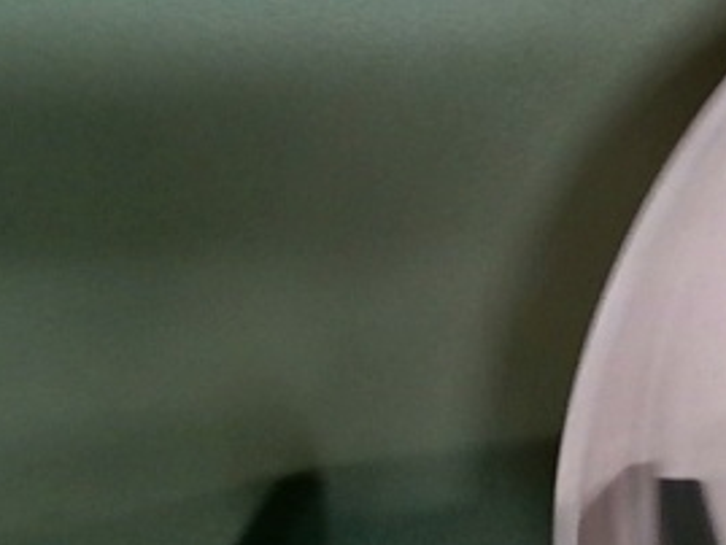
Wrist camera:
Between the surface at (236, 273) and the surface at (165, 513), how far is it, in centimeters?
roughly 3.7 centimeters
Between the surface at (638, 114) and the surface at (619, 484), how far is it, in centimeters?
roughly 5.5 centimeters
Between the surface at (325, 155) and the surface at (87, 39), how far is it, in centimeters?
roughly 3.4 centimeters
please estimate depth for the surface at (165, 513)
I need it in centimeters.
roughly 16.1 centimeters
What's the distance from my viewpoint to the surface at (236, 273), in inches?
roughly 5.9 inches
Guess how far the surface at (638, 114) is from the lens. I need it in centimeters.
roughly 14.7 centimeters
